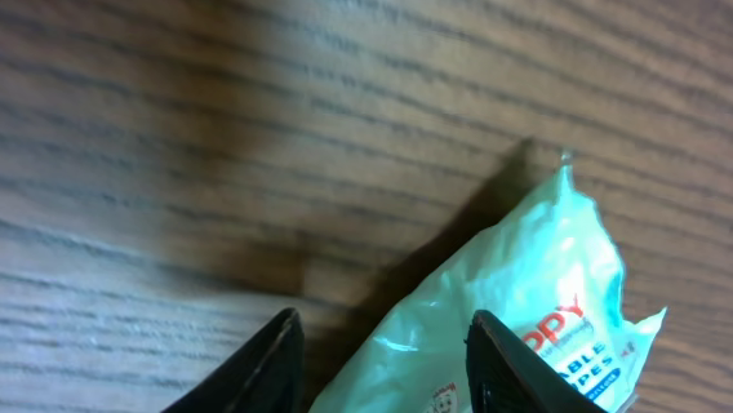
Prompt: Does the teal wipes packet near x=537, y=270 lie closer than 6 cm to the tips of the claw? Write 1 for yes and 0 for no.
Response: 1

